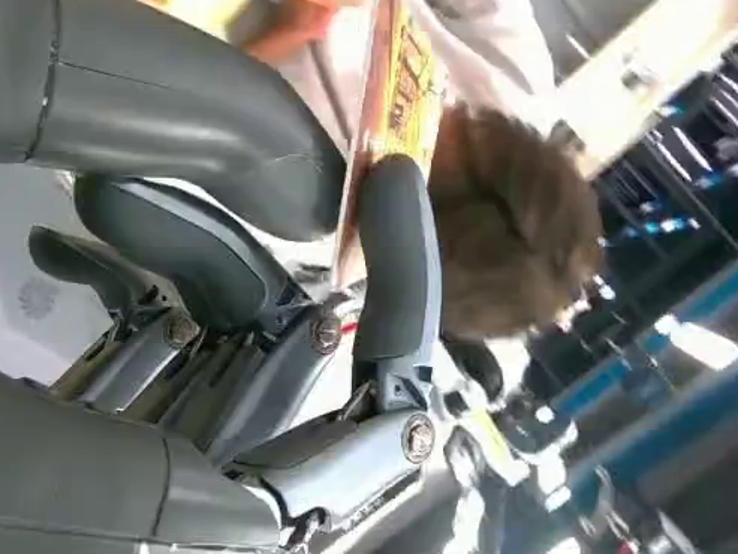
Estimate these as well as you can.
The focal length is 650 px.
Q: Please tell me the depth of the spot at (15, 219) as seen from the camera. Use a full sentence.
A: Relative to the camera, the spot at (15, 219) sits at a depth of 1.47m.
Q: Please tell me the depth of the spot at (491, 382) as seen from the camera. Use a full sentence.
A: Relative to the camera, the spot at (491, 382) sits at a depth of 1.99m.
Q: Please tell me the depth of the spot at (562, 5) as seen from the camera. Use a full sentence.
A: Relative to the camera, the spot at (562, 5) sits at a depth of 2.58m.
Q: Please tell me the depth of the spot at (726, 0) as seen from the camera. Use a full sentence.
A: Relative to the camera, the spot at (726, 0) sits at a depth of 2.49m.
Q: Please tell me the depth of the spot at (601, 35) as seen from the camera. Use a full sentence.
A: Relative to the camera, the spot at (601, 35) sits at a depth of 2.54m.
